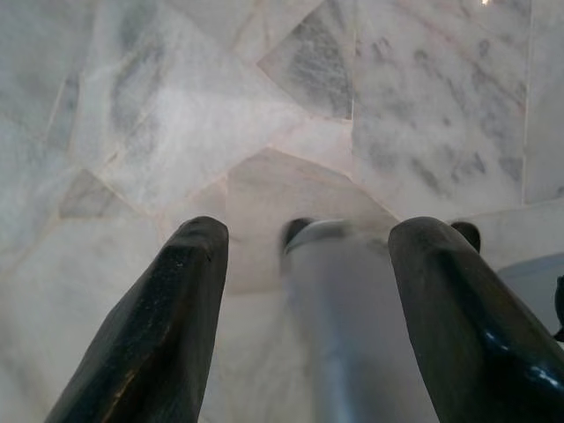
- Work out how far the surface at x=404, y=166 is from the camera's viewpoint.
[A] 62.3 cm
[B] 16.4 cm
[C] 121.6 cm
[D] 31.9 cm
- [A]
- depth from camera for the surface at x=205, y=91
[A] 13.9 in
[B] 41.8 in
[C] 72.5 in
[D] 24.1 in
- [D]
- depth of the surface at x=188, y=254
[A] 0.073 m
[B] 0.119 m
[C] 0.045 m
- [A]
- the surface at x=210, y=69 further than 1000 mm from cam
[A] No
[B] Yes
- [A]
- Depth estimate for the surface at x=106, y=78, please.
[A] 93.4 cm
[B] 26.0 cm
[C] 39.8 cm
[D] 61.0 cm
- [D]
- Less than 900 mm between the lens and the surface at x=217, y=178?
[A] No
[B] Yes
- [B]
